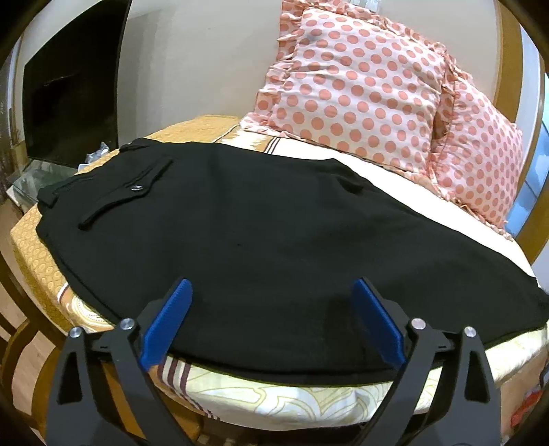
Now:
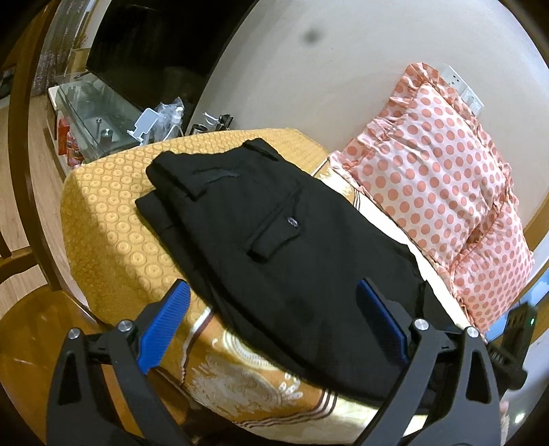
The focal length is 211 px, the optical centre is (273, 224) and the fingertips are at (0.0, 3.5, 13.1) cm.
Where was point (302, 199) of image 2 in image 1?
[157, 167]
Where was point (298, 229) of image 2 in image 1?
[141, 191]
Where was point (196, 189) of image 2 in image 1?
[52, 202]
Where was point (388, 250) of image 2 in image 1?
[305, 175]
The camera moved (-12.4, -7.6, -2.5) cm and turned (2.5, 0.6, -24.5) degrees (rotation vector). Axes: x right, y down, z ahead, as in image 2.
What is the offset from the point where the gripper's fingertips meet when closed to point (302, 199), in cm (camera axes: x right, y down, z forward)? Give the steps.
Match in image 1: (157, 167)
Lens distortion: too large to triangulate
Estimated depth ≈ 22.6 cm
Right of the camera = (x - centre x) × depth / focal length = (302 - 273) × 22.6 / 211 = 3.1 cm
Down from the camera = (y - centre y) × depth / focal length = (199 - 224) × 22.6 / 211 = -2.7 cm
Offset = (right, down, depth) - fingertips = (3.1, -2.7, 22.6) - (0.0, 3.5, 13.1) = (3.1, -6.2, 9.5) cm
Between the fingers? no
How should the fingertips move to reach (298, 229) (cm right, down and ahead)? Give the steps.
Match in image 1: (141, 191)
Lens distortion: too large to triangulate
Estimated depth ≈ 18.7 cm
Right of the camera = (x - centre x) × depth / focal length = (298 - 273) × 18.7 / 211 = 2.2 cm
Down from the camera = (y - centre y) × depth / focal length = (229 - 224) × 18.7 / 211 = 0.4 cm
Offset = (right, down, depth) - fingertips = (2.2, 0.4, 18.7) - (0.0, 3.5, 13.1) = (2.2, -3.1, 5.6) cm
Between the fingers? no
